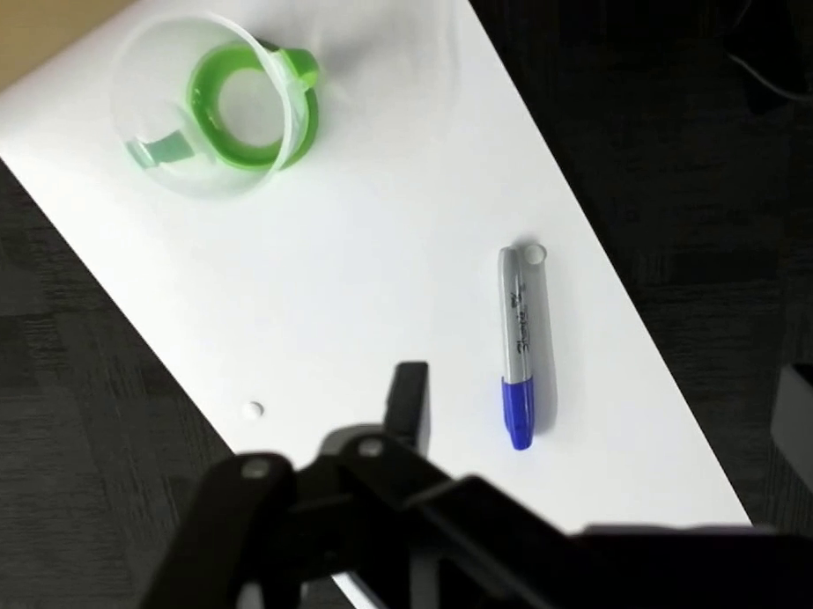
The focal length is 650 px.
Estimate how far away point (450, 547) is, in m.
0.087
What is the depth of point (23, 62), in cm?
36.0
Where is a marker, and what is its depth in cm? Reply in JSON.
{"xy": [513, 297], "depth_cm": 39.8}
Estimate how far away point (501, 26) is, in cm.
90.2
